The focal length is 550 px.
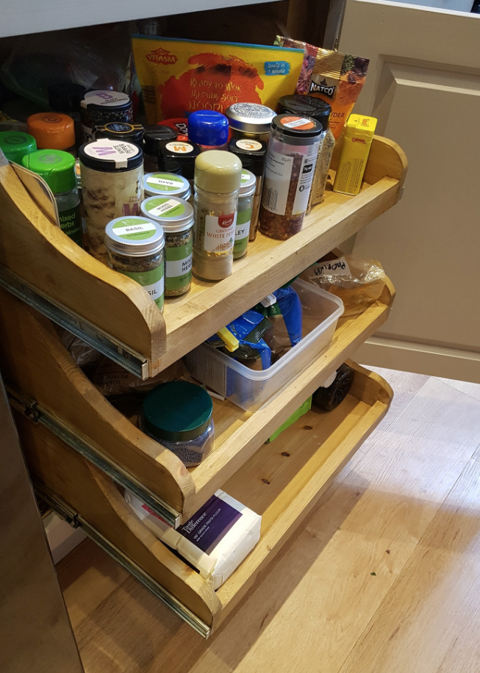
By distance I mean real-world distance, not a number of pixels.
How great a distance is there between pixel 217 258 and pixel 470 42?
0.66 m

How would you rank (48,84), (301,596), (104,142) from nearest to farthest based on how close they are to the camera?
(104,142) → (48,84) → (301,596)

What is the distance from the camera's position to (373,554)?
4.26ft

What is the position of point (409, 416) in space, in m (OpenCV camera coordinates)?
(0.52, 0.25, 1.67)

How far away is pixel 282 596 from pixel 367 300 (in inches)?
26.5

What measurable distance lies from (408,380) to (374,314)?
2.40 feet

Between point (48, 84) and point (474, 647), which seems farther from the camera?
point (474, 647)

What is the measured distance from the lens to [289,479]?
1.13m

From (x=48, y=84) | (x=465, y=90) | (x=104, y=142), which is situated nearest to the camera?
(x=104, y=142)

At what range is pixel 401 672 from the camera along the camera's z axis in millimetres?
1109

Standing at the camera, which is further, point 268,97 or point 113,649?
point 113,649

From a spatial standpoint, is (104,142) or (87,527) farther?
(87,527)

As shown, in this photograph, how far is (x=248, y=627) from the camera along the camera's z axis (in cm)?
114

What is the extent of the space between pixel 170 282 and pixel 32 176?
182mm

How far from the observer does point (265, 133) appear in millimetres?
761

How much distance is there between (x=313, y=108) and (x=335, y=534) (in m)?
0.98

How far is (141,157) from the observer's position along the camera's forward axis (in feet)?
2.00

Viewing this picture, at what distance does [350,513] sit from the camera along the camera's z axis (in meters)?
1.38

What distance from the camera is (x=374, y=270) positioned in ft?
3.82

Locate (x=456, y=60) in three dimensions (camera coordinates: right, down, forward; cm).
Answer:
(38, -49, 97)

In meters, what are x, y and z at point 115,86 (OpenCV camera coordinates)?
(-0.20, -0.41, 0.90)

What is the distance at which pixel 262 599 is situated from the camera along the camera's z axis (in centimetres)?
119

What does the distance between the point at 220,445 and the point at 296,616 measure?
58cm
